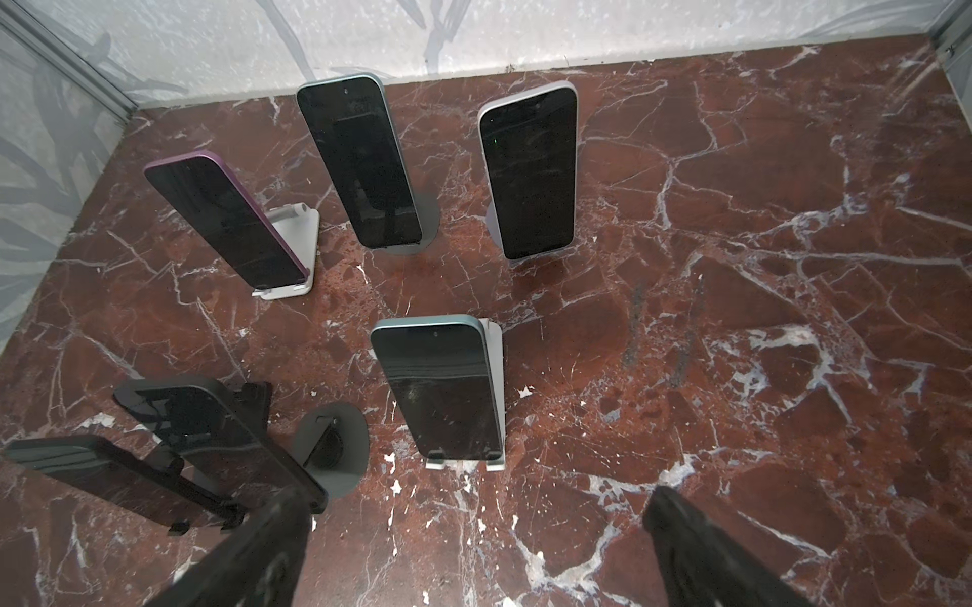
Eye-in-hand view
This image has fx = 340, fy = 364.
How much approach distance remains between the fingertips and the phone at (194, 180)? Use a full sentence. Along the tool axis, the phone at (194, 180) sits beyond the tool tip by 0.249 m.
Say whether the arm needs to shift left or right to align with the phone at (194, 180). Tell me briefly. The phone at (194, 180) is positioned to the gripper's left.
